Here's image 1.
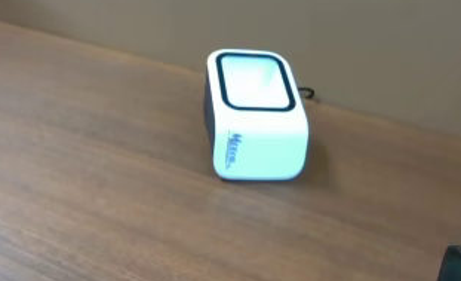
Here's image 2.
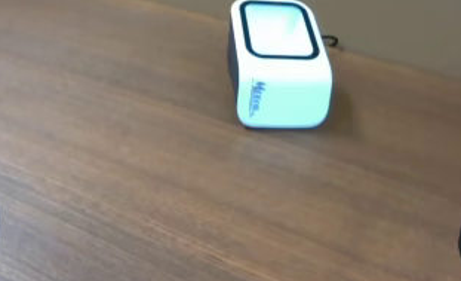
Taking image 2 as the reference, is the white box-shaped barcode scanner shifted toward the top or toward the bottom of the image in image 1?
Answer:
toward the bottom
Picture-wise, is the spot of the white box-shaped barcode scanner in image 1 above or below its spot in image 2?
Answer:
below
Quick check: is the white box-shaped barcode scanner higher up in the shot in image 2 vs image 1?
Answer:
yes
